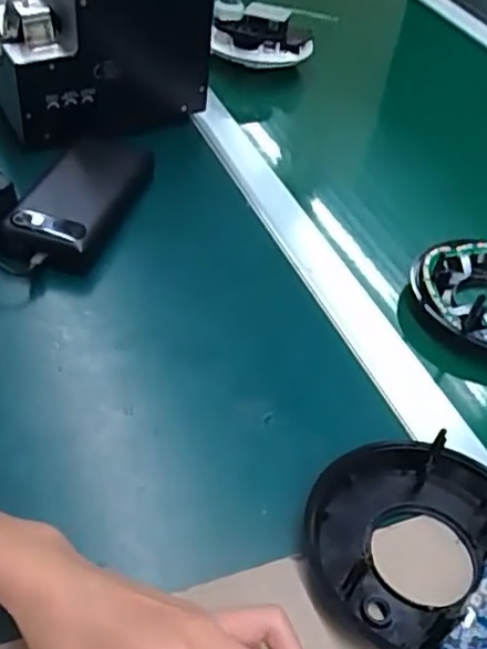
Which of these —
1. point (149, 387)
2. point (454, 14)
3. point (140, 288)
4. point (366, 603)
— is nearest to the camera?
point (366, 603)

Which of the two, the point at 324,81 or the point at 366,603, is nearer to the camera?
the point at 366,603

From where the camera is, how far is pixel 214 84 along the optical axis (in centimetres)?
75.7

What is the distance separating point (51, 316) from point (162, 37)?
0.291 meters

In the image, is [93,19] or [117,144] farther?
[117,144]

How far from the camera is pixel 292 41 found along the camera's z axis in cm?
75.2

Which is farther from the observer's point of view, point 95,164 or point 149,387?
point 95,164

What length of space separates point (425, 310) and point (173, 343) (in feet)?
0.616

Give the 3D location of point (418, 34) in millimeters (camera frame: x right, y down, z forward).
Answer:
(252, -418, 1039)

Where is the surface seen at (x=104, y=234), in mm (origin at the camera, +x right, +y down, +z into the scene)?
(-107, -68, 521)

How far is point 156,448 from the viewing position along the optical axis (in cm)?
41.2

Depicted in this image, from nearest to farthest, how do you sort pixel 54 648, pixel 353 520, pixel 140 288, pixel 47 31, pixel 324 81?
1. pixel 54 648
2. pixel 353 520
3. pixel 140 288
4. pixel 47 31
5. pixel 324 81

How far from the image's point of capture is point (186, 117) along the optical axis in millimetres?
667

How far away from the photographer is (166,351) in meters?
0.477

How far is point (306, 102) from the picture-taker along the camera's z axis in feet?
2.641

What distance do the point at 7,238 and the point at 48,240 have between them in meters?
0.030

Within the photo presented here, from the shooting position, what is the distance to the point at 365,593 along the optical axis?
1.131 feet

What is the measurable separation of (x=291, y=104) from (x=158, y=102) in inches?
8.20

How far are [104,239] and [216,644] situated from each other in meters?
0.328

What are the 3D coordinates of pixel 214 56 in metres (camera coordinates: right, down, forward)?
(-0.033, -0.283, 0.747)

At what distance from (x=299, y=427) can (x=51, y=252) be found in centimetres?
22.2

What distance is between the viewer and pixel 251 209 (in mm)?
586

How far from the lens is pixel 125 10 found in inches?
22.76
